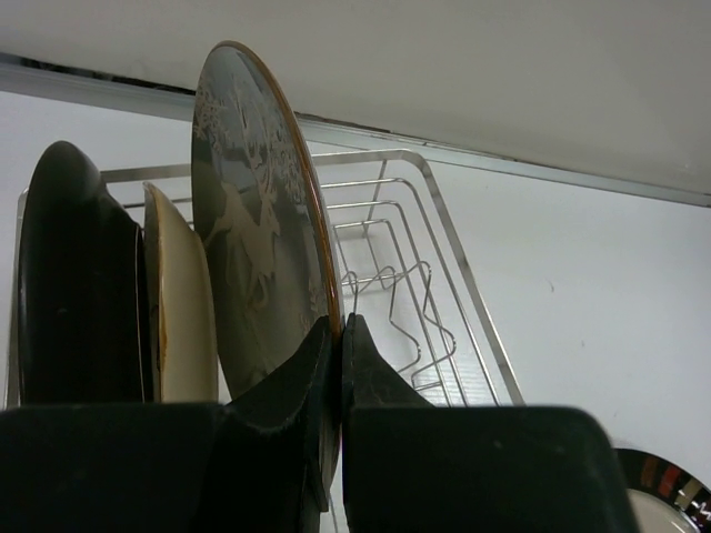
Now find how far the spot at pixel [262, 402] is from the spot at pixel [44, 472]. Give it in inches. They're about 1.9 in apart.
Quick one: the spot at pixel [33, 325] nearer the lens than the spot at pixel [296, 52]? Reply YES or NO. YES
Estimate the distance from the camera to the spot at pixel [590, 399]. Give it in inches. About 16.8 in.
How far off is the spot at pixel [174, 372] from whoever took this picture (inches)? The spot at pixel [174, 372] sits about 7.3 in away.
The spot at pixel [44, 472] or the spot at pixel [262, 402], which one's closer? Looks like the spot at pixel [44, 472].
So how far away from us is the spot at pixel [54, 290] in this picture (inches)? About 6.2 in.
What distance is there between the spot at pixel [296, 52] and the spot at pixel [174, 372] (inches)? Approximately 15.4 in.
